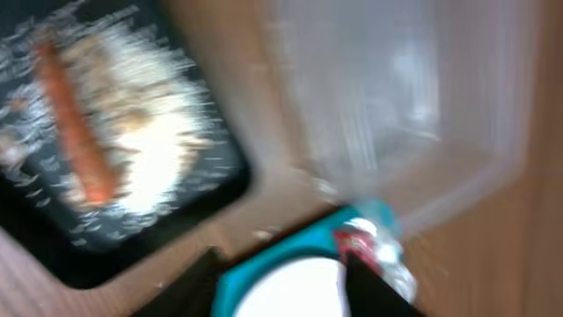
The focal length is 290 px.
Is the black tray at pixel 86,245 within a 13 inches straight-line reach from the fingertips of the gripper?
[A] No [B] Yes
[B] Yes
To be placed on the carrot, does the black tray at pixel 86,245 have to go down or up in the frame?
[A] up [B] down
[A] up
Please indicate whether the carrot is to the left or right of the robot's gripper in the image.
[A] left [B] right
[A] left
